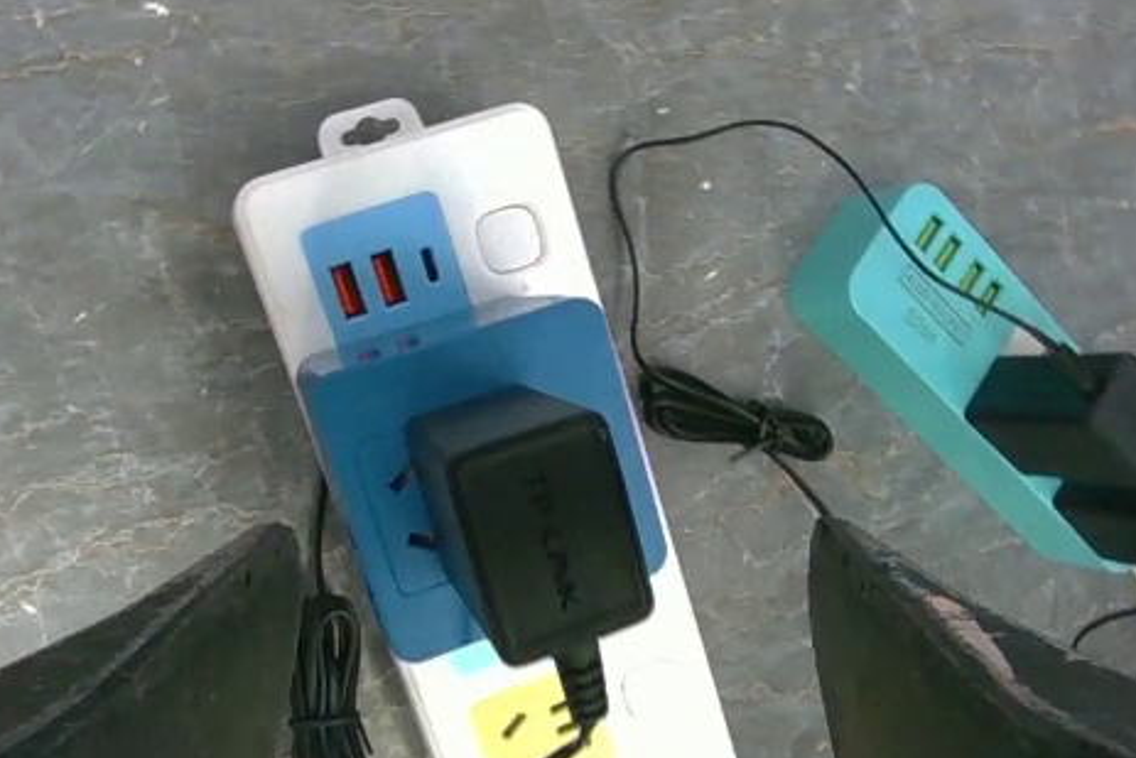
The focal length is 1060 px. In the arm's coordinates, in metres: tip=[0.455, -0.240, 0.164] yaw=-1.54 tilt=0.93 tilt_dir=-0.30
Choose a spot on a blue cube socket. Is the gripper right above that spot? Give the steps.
Blue cube socket: at (521, 339)
Where the gripper would land: (512, 535)
Offset right in the picture: about 0.016 m
Offset up in the picture: about 0.032 m
Picture right, in the arm's axes = (cos(yaw), sin(yaw)) = (cos(-1.54), sin(-1.54)) = (0.031, -1.000)
Picture up, in the arm's axes = (-sin(yaw), cos(yaw)) = (1.000, 0.031)
Move = offset right * picture right + offset up * picture up = 0.016 * (0.031, -1.000) + 0.032 * (1.000, 0.031) = (0.032, -0.015) m
Goal = tip + move = (0.455, -0.240) + (0.032, -0.015) = (0.487, -0.255) m
Length of the move = sqrt(0.032^2 + (-0.015)^2) = 0.035 m
Lined up (within 0.02 m)? 0.035 >= 0.02, so no
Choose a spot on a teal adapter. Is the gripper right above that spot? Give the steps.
Teal adapter: at (911, 337)
Where the gripper would land: (512, 535)
Offset right in the picture: about 0.168 m
Offset up in the picture: about 0.038 m
Picture right, in the arm's axes = (cos(yaw), sin(yaw)) = (cos(-1.54), sin(-1.54)) = (0.031, -1.000)
Picture up, in the arm's axes = (-sin(yaw), cos(yaw)) = (1.000, 0.031)
Move = offset right * picture right + offset up * picture up = 0.168 * (0.031, -1.000) + 0.038 * (1.000, 0.031) = (0.043, -0.167) m
Goal = tip + move = (0.455, -0.240) + (0.043, -0.167) = (0.498, -0.407) m
Length of the move = sqrt(0.043^2 + (-0.167)^2) = 0.172 m
Lined up (within 0.02 m)? 0.172 >= 0.02, so no
